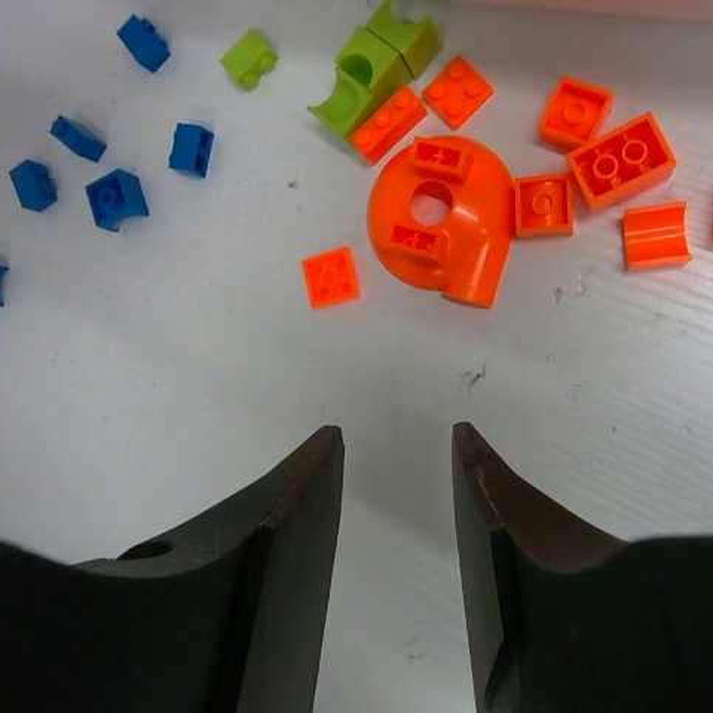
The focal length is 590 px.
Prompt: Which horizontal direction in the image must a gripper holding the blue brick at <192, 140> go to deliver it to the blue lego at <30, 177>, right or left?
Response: Left

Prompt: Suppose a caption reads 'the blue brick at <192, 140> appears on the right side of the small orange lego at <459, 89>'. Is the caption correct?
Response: No

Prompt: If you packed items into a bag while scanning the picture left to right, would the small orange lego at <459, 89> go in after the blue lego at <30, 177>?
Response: Yes

